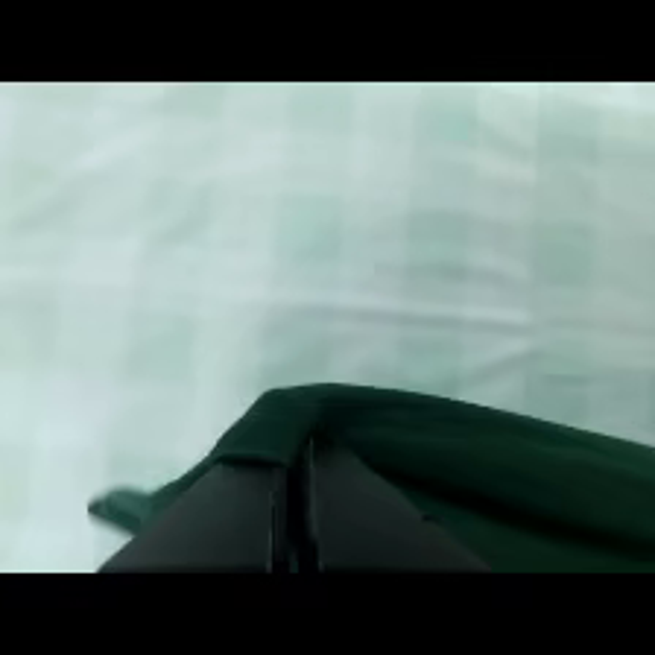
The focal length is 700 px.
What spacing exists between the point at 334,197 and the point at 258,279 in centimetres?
7.1

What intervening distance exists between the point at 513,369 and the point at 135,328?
8.99 inches

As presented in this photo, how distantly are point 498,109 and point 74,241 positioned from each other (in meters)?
0.278

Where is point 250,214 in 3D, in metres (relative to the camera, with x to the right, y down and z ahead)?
(-0.034, -0.076, 0.431)

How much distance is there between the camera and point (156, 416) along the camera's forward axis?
0.408 metres

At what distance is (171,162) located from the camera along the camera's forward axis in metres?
0.430

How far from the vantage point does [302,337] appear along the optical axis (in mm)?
421

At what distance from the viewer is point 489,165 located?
1.463 feet

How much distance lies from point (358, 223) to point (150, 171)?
0.429 feet

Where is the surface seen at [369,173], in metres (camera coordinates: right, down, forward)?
(0.041, -0.103, 0.440)

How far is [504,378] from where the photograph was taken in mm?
425

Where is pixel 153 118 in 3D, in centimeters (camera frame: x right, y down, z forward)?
(-9.3, -13.6, 43.2)

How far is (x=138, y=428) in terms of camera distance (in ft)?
1.333

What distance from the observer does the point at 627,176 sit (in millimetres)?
450

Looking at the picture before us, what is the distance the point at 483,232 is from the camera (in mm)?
439

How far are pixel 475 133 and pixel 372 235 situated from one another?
0.096 meters

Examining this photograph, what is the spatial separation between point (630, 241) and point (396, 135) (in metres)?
0.162

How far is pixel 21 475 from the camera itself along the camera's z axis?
0.403 metres
